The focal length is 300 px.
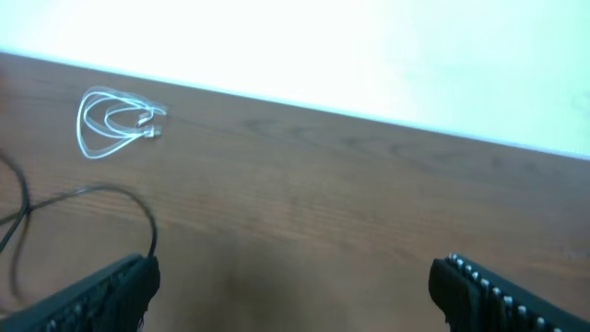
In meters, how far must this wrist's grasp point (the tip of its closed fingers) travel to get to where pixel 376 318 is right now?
0.295

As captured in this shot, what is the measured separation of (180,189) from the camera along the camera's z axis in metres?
0.421

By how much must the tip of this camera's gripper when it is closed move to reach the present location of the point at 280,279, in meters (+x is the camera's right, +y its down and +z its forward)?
(-0.019, 0.099, 0.255)

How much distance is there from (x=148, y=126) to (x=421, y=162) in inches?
20.06

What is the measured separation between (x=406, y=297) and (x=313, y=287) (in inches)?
4.58

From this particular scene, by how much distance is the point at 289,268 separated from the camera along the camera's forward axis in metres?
0.364

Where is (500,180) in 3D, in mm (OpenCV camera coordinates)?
(410, 28, 602)

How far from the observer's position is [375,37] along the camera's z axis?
564mm

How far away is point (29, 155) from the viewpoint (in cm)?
41.2

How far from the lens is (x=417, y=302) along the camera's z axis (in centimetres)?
36.3

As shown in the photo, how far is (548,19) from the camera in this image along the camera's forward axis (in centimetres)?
54.1

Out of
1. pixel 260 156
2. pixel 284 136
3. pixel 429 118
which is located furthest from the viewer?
pixel 429 118

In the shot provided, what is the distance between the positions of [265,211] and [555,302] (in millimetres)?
416

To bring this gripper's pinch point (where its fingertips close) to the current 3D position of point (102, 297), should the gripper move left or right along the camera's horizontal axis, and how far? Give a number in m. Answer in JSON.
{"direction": "left", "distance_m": 0.043}

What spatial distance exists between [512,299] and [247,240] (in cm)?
34.1

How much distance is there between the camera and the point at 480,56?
0.584 m

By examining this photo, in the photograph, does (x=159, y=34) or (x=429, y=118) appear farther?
(x=429, y=118)

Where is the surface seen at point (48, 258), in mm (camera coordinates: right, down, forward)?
(-265, 98, 315)

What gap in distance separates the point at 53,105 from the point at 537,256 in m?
0.826

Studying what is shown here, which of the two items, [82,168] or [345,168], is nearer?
[82,168]

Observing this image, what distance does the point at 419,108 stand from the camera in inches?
25.87

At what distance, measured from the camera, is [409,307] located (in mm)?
356

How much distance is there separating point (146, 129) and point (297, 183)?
0.269m

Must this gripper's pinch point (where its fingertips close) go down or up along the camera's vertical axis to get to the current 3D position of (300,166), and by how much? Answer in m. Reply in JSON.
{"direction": "up", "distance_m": 0.033}

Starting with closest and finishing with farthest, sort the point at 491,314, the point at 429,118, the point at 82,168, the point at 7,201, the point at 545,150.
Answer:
1. the point at 491,314
2. the point at 7,201
3. the point at 82,168
4. the point at 429,118
5. the point at 545,150

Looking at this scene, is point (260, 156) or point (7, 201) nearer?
point (7, 201)

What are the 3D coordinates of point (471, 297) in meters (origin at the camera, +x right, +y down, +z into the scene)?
(0.043, 0.032, 0.073)
